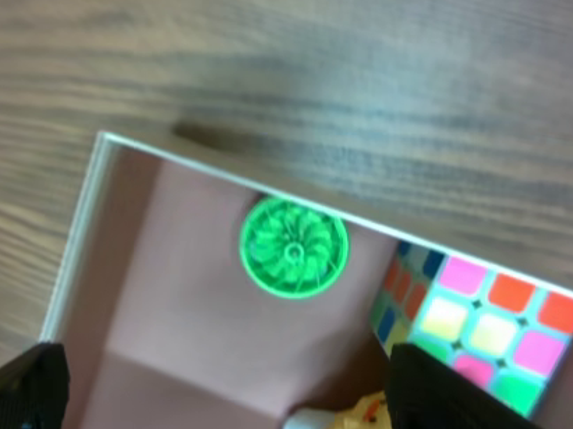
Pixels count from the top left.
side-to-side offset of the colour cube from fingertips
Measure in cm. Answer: Roughly 10.6 centimeters to the right.
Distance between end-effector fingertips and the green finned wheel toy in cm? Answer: Distance is 12.5 centimeters.
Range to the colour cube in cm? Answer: Close to 17.3 centimeters.
